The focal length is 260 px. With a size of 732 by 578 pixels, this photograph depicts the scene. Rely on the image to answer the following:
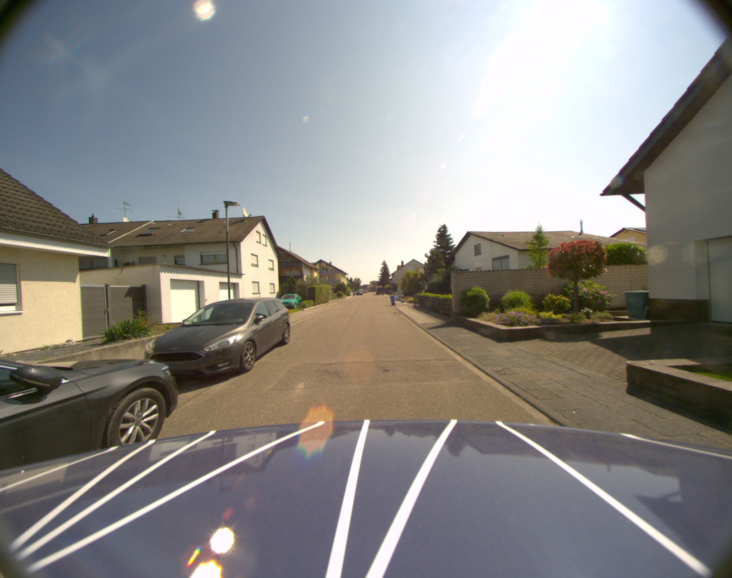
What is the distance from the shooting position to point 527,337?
21.9ft

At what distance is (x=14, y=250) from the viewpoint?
6.19 meters

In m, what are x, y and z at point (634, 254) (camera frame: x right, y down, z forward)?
(11.16, -1.55, 10.74)

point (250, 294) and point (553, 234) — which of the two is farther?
point (553, 234)

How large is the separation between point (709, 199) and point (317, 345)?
10795 millimetres

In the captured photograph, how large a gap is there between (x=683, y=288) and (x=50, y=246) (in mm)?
16976

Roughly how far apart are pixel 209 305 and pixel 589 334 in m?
16.0

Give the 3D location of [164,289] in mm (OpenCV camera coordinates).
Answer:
(-8598, -114, 10873)

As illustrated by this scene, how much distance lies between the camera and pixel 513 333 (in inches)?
281

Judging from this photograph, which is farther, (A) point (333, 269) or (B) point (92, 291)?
(A) point (333, 269)

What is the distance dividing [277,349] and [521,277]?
387 inches

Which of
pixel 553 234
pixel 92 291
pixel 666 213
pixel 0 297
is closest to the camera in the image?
pixel 0 297

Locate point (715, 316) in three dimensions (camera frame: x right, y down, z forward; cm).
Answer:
(887, 63, 654)

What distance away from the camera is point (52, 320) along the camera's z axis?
7368 millimetres

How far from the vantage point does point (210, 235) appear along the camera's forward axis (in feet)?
80.2

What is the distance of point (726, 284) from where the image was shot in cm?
630

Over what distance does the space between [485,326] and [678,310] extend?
4.86 m

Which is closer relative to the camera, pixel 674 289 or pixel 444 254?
pixel 674 289

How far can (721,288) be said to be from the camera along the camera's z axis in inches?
253

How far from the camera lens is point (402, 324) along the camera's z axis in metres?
11.9

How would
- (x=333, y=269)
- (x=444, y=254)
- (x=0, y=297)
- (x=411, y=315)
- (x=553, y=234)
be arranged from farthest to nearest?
(x=333, y=269) > (x=444, y=254) > (x=553, y=234) > (x=411, y=315) > (x=0, y=297)

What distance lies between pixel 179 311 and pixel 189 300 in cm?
88

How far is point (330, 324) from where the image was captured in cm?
1275
